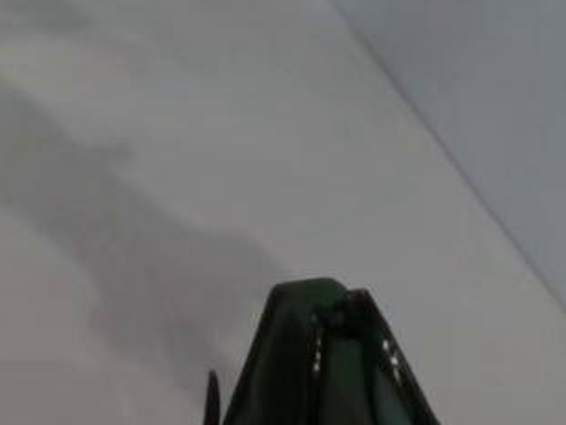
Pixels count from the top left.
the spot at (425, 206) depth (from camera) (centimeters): 49.5
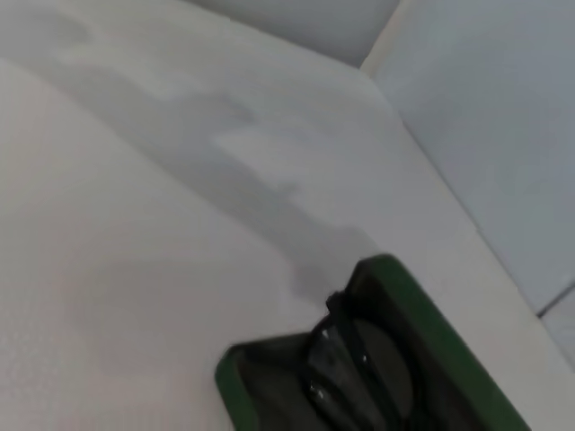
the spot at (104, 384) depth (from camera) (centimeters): 21.3
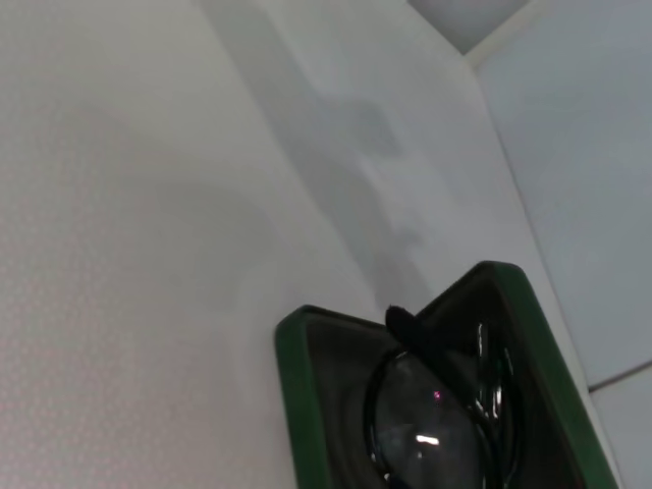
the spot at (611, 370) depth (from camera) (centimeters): 41.6
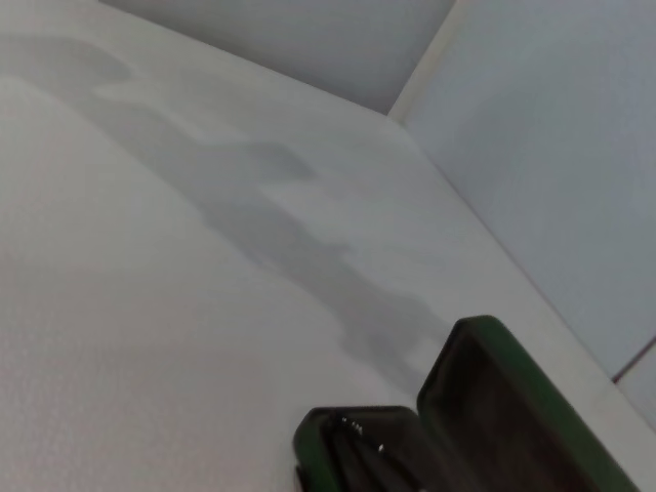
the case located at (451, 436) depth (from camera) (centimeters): 25.9
